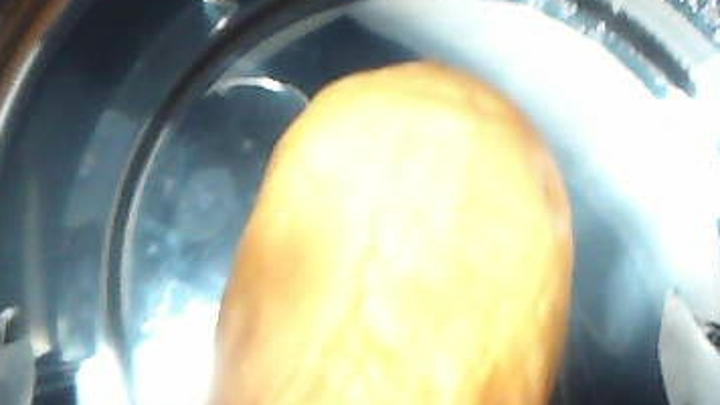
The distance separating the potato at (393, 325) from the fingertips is 24 millimetres.
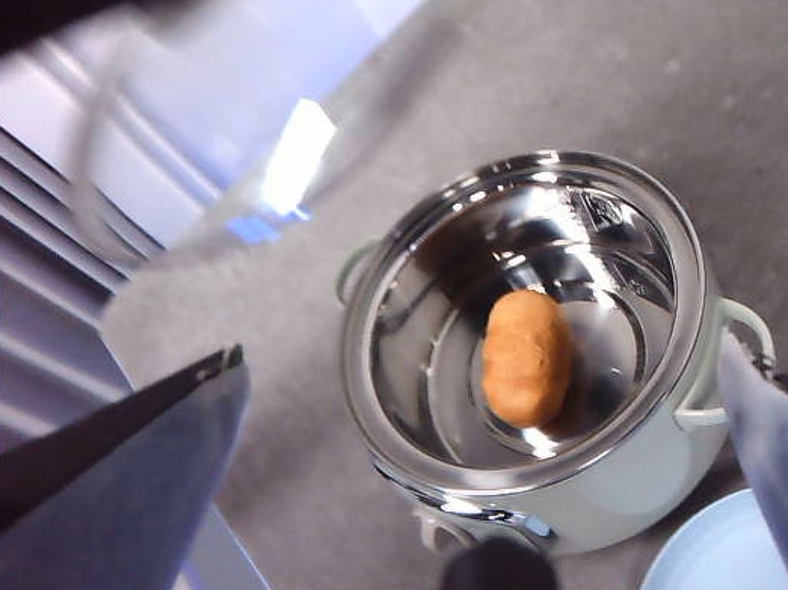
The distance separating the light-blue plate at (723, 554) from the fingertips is 83 millimetres.
